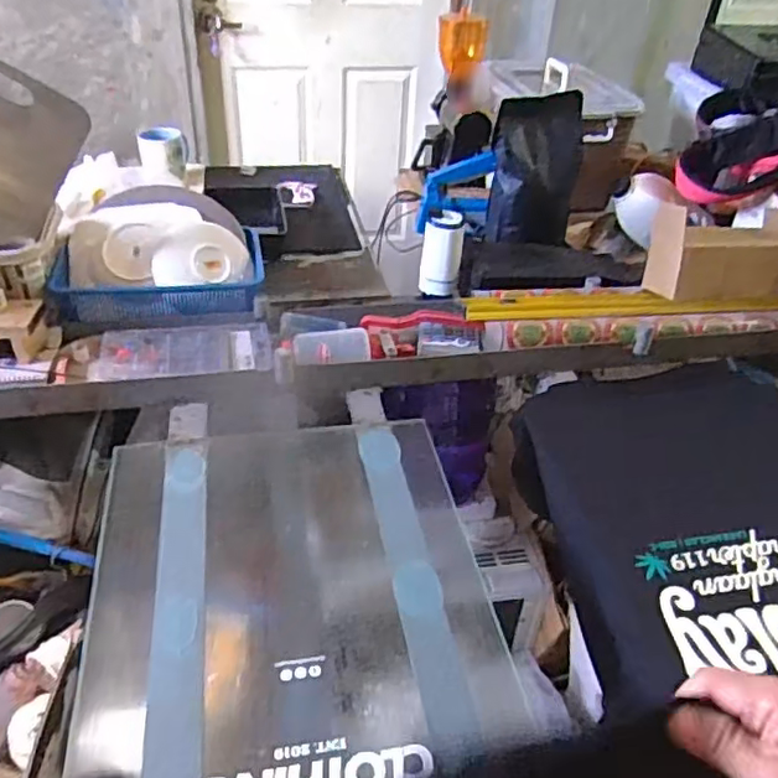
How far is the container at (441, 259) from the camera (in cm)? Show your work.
Edges: (446, 210), (436, 297)
Actual span ≈ 14.4 cm
Apparent span = sqrt((446 - 436)^2 + (297 - 210)^2) = 88 px
Focal length ≈ 710 px
Depth = focal length * actual span / apparent span = 710 * 14.4 / 88 = 116.2 cm
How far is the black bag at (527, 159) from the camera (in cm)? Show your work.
Edges: (540, 96), (529, 243)
Actual span ≈ 26.4 cm
Apparent span = sqrt((540 - 529)^2 + (243 - 96)^2) = 147 px
Depth = focal length * actual span / apparent span = 710 * 26.4 / 147 = 127.5 cm
